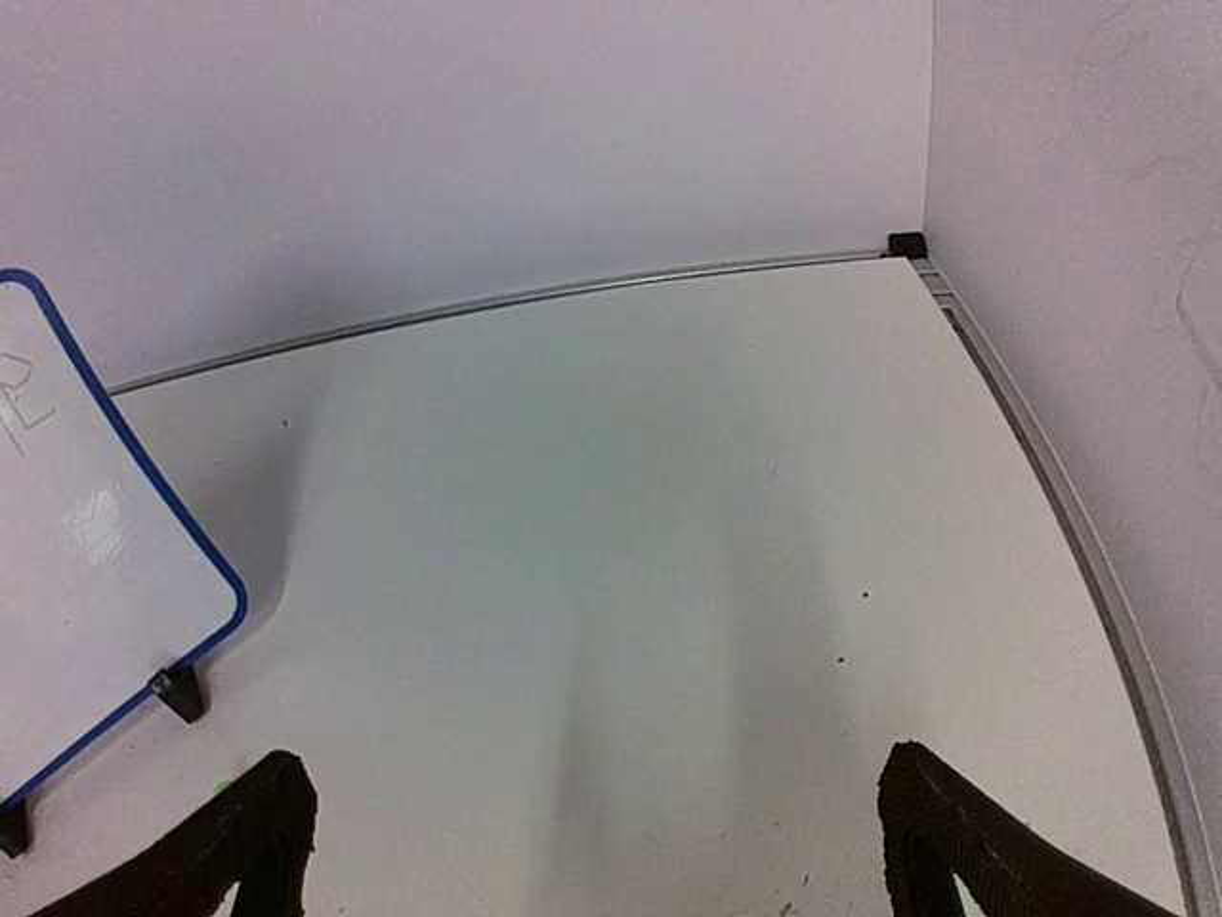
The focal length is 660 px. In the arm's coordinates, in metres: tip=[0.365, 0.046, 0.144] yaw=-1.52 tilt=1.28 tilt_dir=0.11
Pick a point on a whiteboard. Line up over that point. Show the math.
Whiteboard: pixel (86, 554)
Going straight down, the gripper lands at: (682, 907)
Error right in the picture ≈ -0.259 m
Error up in the picture ≈ 0.114 m
Picture right, in the arm's axes = (cos(yaw), sin(yaw)) = (cos(-1.52), sin(-1.52)) = (0.051, -0.999)
Picture up, in the arm's axes = (-sin(yaw), cos(yaw)) = (0.999, 0.051)
Move = error right * picture right + error up * picture up = -0.259 * (0.051, -0.999) + 0.114 * (0.999, 0.051) = (0.101, 0.265) m
Goal = tip + move = (0.365, 0.046) + (0.101, 0.265) = (0.466, 0.311) m
Length of the move = sqrt(0.101^2 + 0.265^2) = 0.284 m
Lined up already (within 0.02 m)? 0.284 >= 0.02, so no
